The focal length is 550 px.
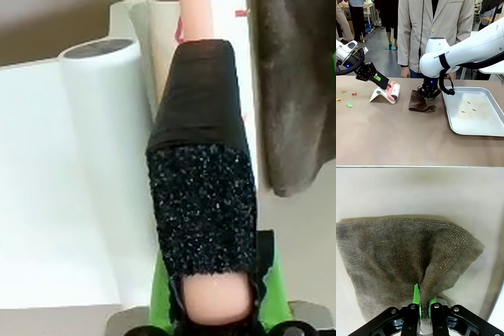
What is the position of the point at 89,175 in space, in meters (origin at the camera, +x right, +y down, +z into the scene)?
(-0.026, 0.003, 0.181)

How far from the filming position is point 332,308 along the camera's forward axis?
1.615 feet

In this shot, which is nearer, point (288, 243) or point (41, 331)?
point (41, 331)

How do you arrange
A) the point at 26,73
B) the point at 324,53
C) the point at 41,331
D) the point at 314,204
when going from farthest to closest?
the point at 314,204 > the point at 324,53 > the point at 41,331 > the point at 26,73

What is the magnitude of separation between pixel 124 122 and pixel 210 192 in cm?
7.4

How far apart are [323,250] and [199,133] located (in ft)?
1.252

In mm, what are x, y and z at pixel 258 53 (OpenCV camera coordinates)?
(58, -72, 339)

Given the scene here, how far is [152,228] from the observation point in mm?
185

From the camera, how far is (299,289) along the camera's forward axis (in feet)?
1.441

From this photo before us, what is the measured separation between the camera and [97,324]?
298mm

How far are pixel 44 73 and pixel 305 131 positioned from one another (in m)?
0.242

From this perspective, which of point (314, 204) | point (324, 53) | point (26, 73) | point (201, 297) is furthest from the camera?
point (314, 204)

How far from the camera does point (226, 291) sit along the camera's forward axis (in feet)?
0.352

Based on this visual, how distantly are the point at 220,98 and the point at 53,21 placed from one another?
15.0 cm

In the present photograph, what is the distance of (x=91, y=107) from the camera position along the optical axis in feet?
0.544

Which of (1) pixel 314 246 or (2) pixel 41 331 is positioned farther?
(1) pixel 314 246

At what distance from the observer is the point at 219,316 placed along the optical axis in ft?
0.360

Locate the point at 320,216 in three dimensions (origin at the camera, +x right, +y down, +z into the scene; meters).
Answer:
(0.124, 0.041, 0.435)

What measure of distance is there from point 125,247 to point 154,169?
0.094 m

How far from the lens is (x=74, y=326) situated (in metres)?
0.287

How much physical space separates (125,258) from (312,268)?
0.969ft

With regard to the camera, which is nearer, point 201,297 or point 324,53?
point 201,297

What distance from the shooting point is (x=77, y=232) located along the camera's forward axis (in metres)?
0.202
